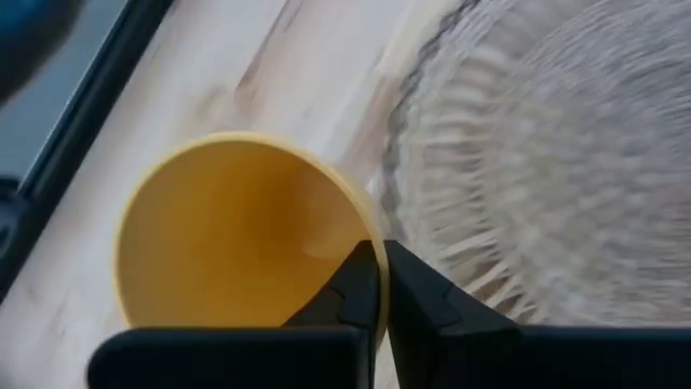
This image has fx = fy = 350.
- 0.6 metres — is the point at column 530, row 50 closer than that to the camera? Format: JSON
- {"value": true}
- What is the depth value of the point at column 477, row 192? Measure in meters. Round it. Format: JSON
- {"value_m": 0.24}
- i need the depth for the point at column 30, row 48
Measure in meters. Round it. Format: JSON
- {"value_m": 0.32}
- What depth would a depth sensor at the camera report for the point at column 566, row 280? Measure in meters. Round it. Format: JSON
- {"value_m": 0.22}
